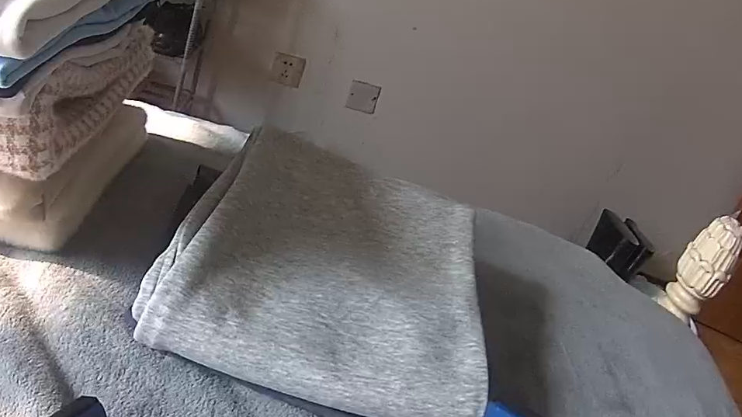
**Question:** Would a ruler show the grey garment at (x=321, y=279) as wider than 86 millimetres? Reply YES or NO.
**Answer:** YES

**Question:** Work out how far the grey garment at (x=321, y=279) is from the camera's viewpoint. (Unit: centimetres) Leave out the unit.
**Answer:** 37.7

